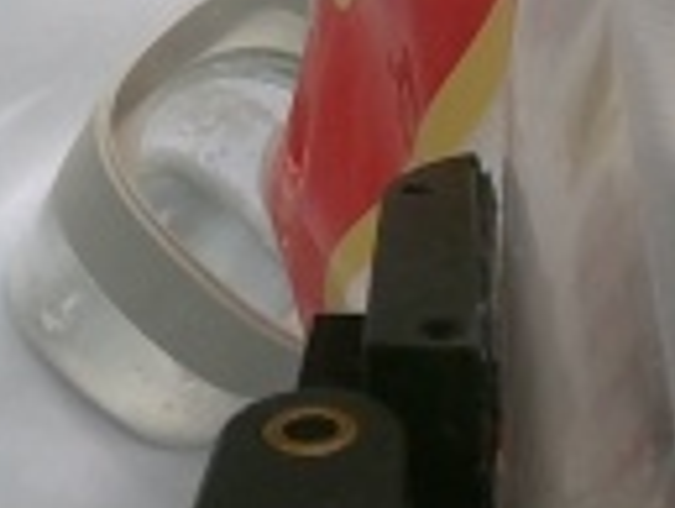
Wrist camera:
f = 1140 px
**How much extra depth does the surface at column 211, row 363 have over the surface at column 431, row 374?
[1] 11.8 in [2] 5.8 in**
[2] 5.8 in

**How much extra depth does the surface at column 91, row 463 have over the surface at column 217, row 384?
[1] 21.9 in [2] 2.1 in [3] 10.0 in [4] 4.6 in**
[2] 2.1 in

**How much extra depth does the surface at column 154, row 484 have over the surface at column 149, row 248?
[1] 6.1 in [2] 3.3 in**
[2] 3.3 in

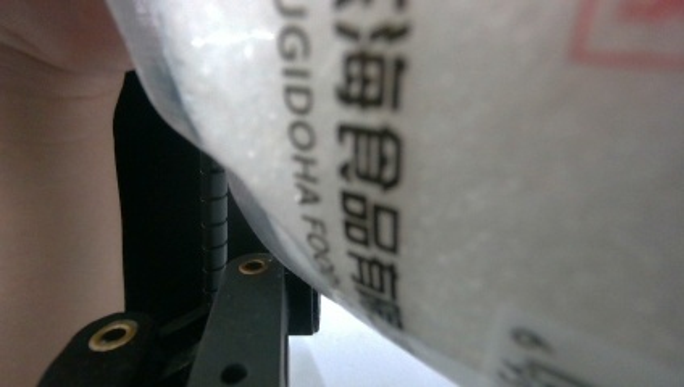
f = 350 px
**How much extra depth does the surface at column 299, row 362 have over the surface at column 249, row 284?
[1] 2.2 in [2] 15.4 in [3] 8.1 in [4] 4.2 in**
[3] 8.1 in

